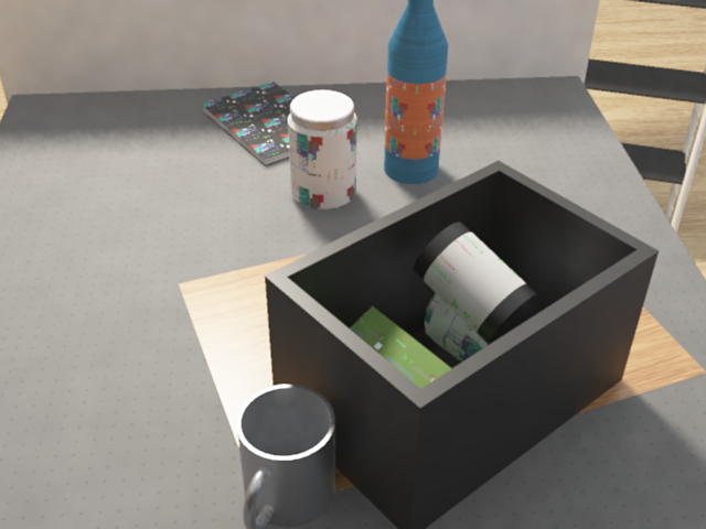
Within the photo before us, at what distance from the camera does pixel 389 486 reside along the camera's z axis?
2.446 feet

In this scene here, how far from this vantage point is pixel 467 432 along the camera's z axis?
0.726 m

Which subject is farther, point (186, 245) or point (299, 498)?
point (186, 245)

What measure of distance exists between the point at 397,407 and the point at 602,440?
10.75 inches

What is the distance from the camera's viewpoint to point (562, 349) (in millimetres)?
769

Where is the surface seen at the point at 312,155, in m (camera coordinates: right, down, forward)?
(-0.050, -0.134, 1.085)

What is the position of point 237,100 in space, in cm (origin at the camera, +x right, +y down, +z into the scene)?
(-17.6, -25.1, 134.3)

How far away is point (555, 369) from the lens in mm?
781

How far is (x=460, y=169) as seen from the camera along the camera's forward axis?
1.221 m

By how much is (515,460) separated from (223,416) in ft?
0.941

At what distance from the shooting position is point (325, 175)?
1102mm

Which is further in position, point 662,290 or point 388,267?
point 662,290

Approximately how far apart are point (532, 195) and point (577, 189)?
1.075 feet

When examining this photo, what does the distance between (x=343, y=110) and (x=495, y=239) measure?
0.263 m

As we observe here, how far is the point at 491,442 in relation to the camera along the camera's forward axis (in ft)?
2.522

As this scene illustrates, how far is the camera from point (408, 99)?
1112 mm
